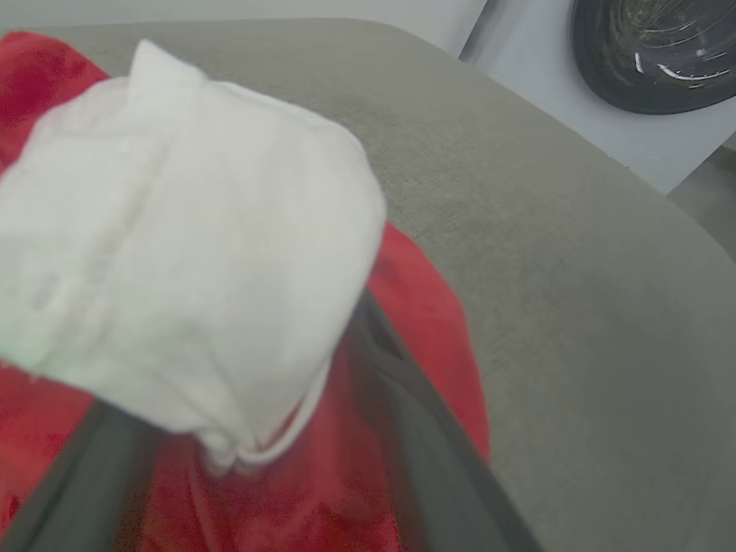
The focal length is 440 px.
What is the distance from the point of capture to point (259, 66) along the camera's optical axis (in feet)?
1.116

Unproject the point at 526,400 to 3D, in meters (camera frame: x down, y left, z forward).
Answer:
(0.057, -0.070, 0.215)

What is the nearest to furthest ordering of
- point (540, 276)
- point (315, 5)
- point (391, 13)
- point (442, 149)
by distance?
point (540, 276)
point (442, 149)
point (315, 5)
point (391, 13)

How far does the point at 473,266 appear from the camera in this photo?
10.21 inches

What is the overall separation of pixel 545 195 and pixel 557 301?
0.115m

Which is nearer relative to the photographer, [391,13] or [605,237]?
[605,237]

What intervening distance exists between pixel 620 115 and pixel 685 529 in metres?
1.003

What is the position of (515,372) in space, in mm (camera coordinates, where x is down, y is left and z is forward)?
(45, -68, 223)

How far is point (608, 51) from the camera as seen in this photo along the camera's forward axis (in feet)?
2.941

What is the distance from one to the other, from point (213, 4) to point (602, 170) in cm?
51.2

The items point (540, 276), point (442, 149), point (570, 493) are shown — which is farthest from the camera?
point (442, 149)

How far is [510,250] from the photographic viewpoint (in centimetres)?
28.7

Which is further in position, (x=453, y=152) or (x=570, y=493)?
(x=453, y=152)

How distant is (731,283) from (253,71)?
0.404 m

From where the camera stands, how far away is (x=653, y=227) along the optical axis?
0.395m

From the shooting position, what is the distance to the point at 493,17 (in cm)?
98.0

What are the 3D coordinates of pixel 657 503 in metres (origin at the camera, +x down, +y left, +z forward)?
(0.100, -0.126, 0.213)

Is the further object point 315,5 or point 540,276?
point 315,5

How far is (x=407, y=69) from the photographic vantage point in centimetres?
45.2

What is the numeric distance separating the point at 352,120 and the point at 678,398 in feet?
0.847

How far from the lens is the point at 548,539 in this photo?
0.180 meters

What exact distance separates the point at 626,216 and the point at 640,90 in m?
0.720

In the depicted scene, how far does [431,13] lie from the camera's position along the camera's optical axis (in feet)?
2.967
